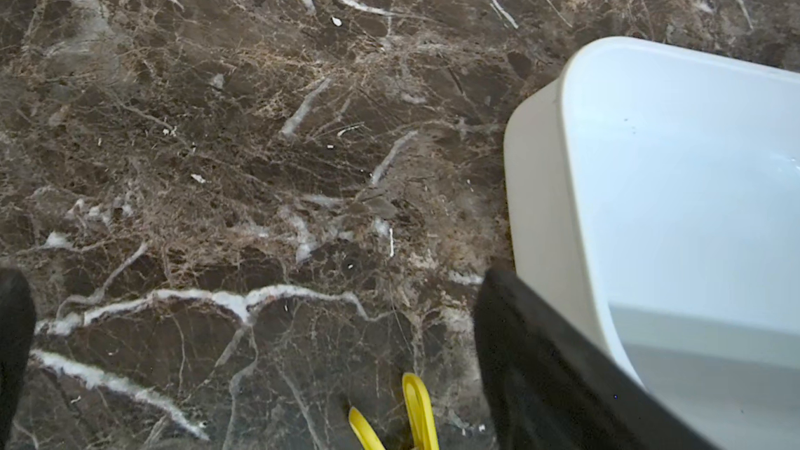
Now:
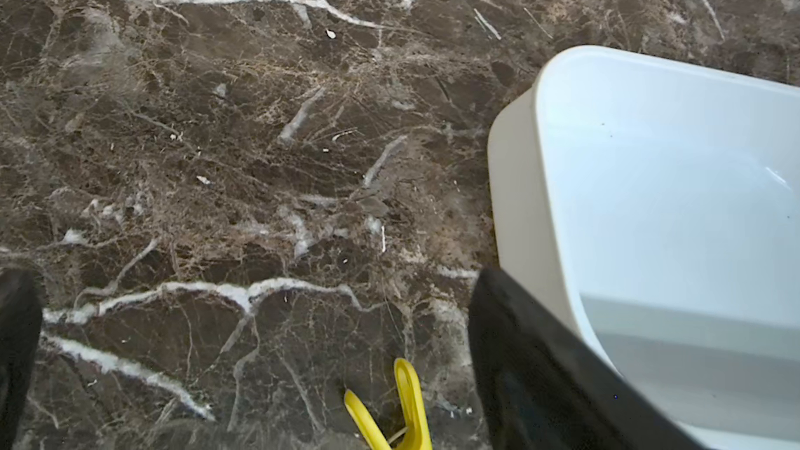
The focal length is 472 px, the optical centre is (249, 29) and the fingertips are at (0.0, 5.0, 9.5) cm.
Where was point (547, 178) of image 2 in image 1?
[574, 179]
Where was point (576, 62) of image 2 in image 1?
[605, 54]
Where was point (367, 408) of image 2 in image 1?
[372, 426]
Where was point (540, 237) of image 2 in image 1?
[564, 242]
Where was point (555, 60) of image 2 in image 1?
[582, 52]
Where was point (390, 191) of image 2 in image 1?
[399, 190]
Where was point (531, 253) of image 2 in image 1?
[553, 259]
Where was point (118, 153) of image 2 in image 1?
[106, 149]
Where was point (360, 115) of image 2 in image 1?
[368, 108]
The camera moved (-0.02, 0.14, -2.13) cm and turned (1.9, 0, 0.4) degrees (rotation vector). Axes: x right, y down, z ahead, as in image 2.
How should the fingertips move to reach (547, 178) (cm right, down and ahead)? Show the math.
In image 1: (574, 179)
Lens distortion: small
Corrected for the turn = (574, 179) rotated by (-1.9, 0, -0.4) degrees = (579, 194)
Disparity in x = 579 − 547 = 32 px
Pixels from centre = 579 − 249 = 330 px
Depth = (focal length × move right − pixels from centre × move ahead) / disparity = (472 × (-0.02) − 330 × (-2.13)) / 32 = (-9.44 − (-702.9)) / 32 = 693.46 / 32 = 21.7 cm
Right of the camera ≈ 13.8 cm
Down from the camera ≈ 6.4 cm
Offset = (right, down, depth) − fingertips = (13.8, 6.4, 21.7) − (0.0, 5.0, 9.5) = (13.8, 1.4, 12.2) cm
Between the fingers? no
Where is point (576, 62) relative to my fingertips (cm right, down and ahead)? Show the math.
In image 1: (605, 54)
Lens distortion: small
Corrected for the turn = (605, 54) rotated by (-1.9, 0, -0.4) degrees = (606, 67)
Disparity in x = 606 − 576 = 30 px
Pixels from centre = 606 − 249 = 357 px
Depth = (focal length × move right − pixels from centre × move ahead) / disparity = (472 × (-0.02) − 357 × (-2.13)) / 30 = (-9.44 − (-760.41)) / 30 = 750.97 / 30 = 25.0 cm
Right of the camera ≈ 17.4 cm
Down from the camera ≈ 1.6 cm
Offset = (right, down, depth) − fingertips = (17.4, 1.6, 25.0) − (0.0, 5.0, 9.5) = (17.4, -3.4, 15.5) cm
Between the fingers? no
